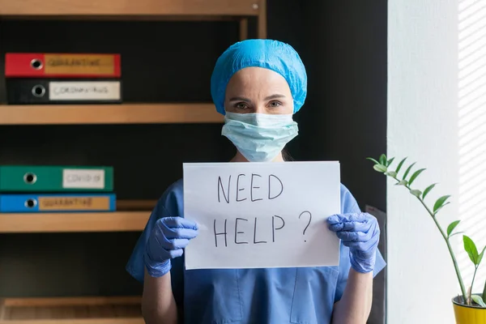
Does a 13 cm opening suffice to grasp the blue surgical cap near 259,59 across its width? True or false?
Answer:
False
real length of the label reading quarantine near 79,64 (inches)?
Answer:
About 7.6 in
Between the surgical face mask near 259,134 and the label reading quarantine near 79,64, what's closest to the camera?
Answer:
The surgical face mask
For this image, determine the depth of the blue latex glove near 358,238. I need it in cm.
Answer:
About 199.2 cm
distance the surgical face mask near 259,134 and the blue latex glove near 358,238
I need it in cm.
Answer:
About 29.7 cm
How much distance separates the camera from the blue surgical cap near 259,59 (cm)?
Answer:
About 212.8 cm
